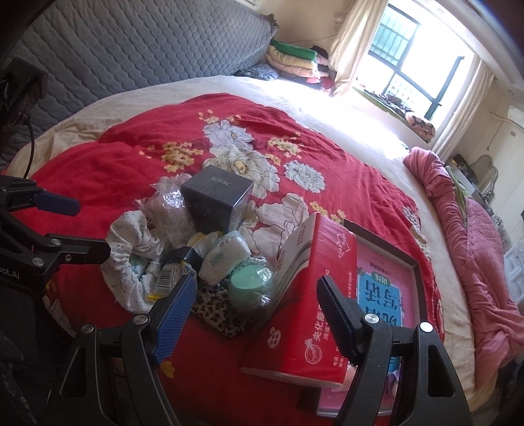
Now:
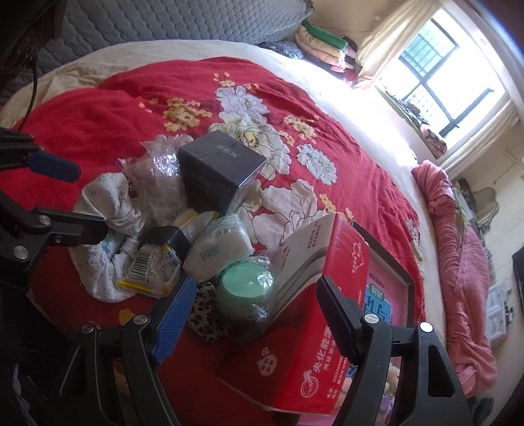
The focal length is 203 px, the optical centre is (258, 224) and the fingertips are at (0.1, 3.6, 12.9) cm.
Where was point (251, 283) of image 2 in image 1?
[253, 278]
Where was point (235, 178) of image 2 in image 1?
[230, 201]
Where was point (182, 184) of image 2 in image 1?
[188, 213]
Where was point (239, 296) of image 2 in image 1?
[244, 289]
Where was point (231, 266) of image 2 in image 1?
[235, 268]
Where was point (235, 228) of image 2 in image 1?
[234, 237]
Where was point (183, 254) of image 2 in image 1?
[198, 267]
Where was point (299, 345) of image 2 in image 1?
[297, 318]
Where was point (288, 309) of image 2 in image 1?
[286, 293]
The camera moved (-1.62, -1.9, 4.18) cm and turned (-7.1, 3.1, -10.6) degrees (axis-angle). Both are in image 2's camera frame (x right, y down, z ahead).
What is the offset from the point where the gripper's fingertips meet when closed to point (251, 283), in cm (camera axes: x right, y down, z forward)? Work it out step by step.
Match in image 1: (253, 278)
Lens distortion: small
Corrected for the turn = (253, 278) rotated by (7.1, -3.1, 10.6) degrees = (235, 249)
Parallax in y = 249 - 283 = -34 px
Pixels from centre = 249 - 224 = 25 px
Depth = (focal length * move down - pixels from centre * move ahead) / parallax = (203 * (-1.9) - 25 * 4.18) / (-34) = (-385.7 - 104.5) / (-34) = -490.2 / (-34) = 14.4 cm
Right of the camera = (x - centre x) * depth / focal length = (251 - 258) * 14.4 / 203 = -0.5 cm
Down from the camera = (y - centre y) * depth / focal length = (283 - 224) * 14.4 / 203 = 4.2 cm
Offset = (right, down, depth) - fingertips = (-0.5, 4.2, 14.4) - (0.1, 3.6, 12.9) = (-0.6, 0.6, 1.5) cm
Is that point where the fingertips would close? maybe
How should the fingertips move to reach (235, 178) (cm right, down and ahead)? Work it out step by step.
Match in image 1: (230, 201)
Lens distortion: small
Corrected for the turn = (230, 201) rotated by (7.1, -3.1, 10.6) degrees = (225, 169)
Parallax in x = 225 - 235 = -10 px
Pixels from centre = 225 - 258 = -33 px
Depth = (focal length * move right - pixels from centre * move ahead) / parallax = (203 * (-1.62) - (-33) * 4.18) / (-10) = (-328.86 - (-137.94)) / (-10) = -190.92 / (-10) = 19.1 cm
Right of the camera: about -2.1 cm
Down from the camera: about -4.5 cm
Offset = (right, down, depth) - fingertips = (-2.1, -4.5, 19.1) - (0.1, 3.6, 12.9) = (-2.2, -8.1, 6.2) cm
Is that point where the fingertips would close? no
